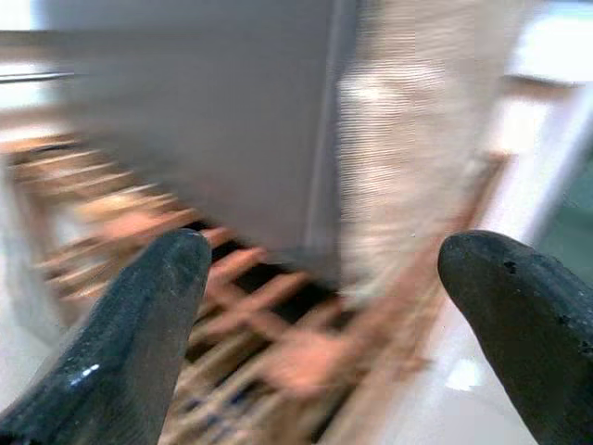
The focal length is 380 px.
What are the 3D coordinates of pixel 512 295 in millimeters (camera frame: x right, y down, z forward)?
(43, 15, 73)

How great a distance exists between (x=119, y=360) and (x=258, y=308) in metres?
0.242

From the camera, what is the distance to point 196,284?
0.297 ft

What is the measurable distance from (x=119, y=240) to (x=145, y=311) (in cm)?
30.9

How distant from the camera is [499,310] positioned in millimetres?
78

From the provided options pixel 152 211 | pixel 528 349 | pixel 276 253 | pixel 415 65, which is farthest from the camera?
pixel 152 211

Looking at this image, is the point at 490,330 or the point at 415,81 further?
the point at 415,81

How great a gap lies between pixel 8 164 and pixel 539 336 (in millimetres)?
577

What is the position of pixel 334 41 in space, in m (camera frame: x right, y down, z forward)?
(0.020, -0.093, 0.198)

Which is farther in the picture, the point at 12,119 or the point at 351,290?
the point at 12,119

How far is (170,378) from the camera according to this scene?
76mm

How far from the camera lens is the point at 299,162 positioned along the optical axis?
23.7 cm

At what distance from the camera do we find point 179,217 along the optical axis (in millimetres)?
365

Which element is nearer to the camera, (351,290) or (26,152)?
(351,290)

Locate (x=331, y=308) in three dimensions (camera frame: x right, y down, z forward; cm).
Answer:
(2.8, 7.3, 29.6)

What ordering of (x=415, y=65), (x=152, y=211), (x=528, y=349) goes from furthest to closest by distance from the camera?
(x=152, y=211)
(x=415, y=65)
(x=528, y=349)

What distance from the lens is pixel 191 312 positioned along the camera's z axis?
0.089 meters

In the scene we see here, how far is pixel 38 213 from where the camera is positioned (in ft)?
1.690

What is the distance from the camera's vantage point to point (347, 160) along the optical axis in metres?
0.218

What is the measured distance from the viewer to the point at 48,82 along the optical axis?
471 millimetres

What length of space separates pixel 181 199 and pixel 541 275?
1.077ft

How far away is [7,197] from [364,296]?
491 mm

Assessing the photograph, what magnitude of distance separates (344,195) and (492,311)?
156 millimetres
